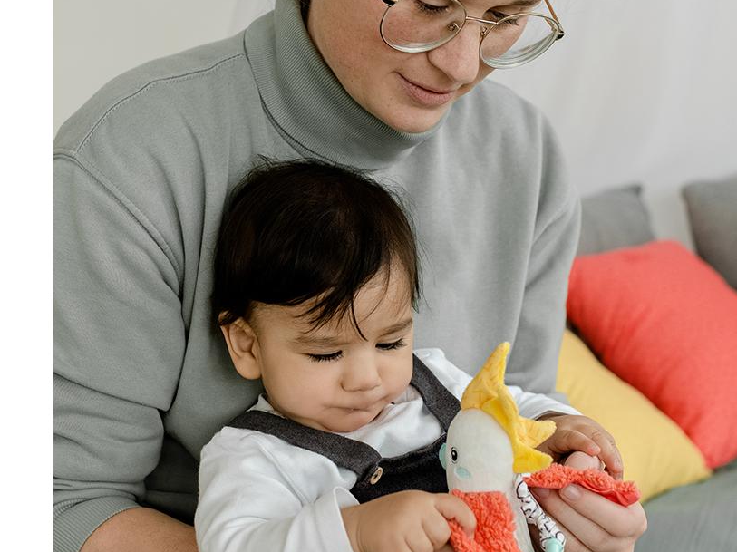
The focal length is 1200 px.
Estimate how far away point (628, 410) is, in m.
2.053
